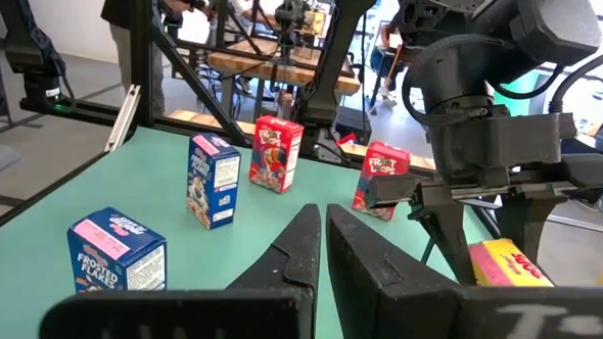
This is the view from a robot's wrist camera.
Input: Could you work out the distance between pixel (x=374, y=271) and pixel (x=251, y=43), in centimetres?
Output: 191.6
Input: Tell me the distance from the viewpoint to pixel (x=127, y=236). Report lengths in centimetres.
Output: 27.1
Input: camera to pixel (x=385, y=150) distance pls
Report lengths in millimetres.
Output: 557
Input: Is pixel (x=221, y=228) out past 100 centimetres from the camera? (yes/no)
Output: No
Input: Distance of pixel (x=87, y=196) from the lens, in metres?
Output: 0.497
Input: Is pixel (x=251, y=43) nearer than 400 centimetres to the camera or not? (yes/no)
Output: Yes
